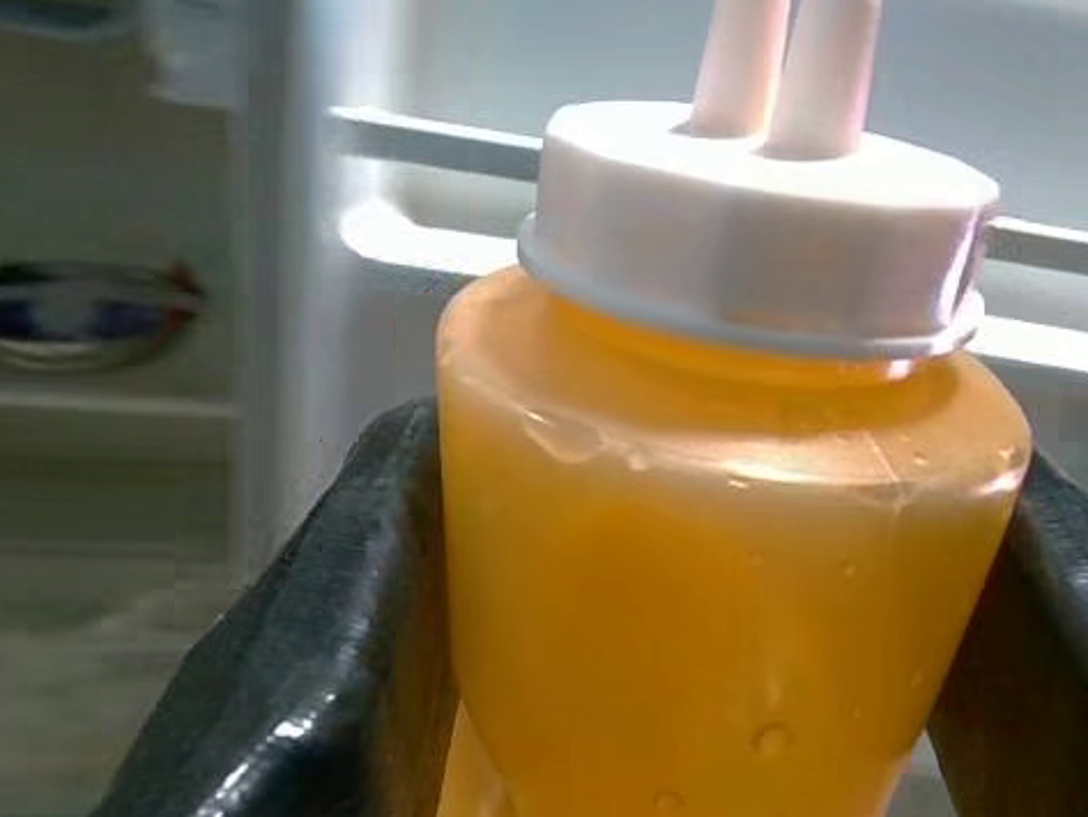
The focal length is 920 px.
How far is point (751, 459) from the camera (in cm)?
6.0
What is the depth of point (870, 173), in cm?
6.3
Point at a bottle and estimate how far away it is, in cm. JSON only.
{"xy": [737, 463], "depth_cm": 6.0}
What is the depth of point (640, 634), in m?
0.066
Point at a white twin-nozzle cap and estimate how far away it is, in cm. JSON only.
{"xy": [741, 219], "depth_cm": 5.9}
